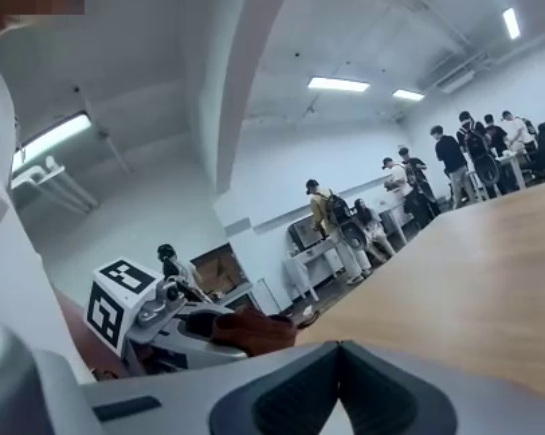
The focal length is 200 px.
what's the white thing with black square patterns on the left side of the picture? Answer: a cube with printed markers
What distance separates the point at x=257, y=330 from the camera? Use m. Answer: By my estimate, the point at x=257, y=330 is 0.19 metres from the camera.
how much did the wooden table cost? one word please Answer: unknown
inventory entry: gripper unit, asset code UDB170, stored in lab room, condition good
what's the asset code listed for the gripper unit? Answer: the asset code listed is UDB170.
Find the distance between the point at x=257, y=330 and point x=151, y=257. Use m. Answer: The direct distance between the point at x=257, y=330 and point x=151, y=257 works out to 3.13 metres.
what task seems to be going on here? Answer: a gripper is being held or moved beside a table, but it's not clear what it's about to do.
